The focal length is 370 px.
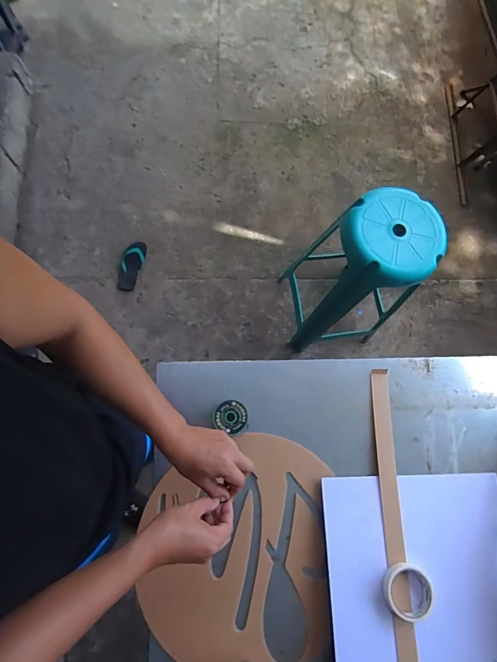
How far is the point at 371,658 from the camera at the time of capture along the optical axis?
673mm

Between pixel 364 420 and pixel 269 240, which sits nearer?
pixel 364 420

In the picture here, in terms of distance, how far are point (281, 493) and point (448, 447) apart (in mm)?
387

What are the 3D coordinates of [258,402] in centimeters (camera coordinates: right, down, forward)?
(2.2, 15.9, 81.4)

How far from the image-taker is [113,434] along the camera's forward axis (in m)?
0.56

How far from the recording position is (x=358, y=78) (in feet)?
6.49

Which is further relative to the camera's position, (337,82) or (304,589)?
(337,82)

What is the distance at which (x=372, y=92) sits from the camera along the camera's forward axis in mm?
1950

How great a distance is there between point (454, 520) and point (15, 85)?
2.19m

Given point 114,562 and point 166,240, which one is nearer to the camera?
point 114,562

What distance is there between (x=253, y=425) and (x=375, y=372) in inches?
11.93

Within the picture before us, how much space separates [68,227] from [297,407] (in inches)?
53.53

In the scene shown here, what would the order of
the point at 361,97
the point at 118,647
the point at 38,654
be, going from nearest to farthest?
the point at 38,654, the point at 118,647, the point at 361,97

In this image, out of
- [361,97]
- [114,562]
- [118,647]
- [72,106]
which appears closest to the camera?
[114,562]

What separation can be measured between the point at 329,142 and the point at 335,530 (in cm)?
174.8

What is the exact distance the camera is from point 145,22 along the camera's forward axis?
1.88 m

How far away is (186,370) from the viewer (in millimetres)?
810

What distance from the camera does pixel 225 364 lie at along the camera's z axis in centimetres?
82.4

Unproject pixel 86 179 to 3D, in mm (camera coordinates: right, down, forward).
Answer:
(-743, -696, 1687)

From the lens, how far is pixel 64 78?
1.73 metres

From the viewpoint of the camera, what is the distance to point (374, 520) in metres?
0.75

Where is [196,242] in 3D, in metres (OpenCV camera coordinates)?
(-0.233, -0.398, 1.648)

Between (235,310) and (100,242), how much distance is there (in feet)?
2.19
